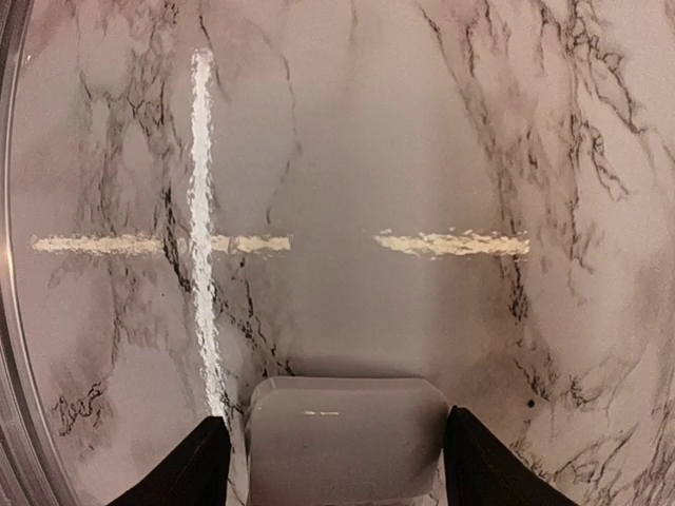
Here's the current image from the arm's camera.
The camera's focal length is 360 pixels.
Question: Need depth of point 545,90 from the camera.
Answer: Its depth is about 3.7 inches.

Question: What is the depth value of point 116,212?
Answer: 3.9 inches, roughly.

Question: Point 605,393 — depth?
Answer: About 4.1 inches from the camera.

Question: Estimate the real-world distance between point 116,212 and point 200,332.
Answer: Roughly 1.8 inches.

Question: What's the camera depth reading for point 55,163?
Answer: About 3.8 inches from the camera.

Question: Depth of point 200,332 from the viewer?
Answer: I'd estimate 4.0 inches.

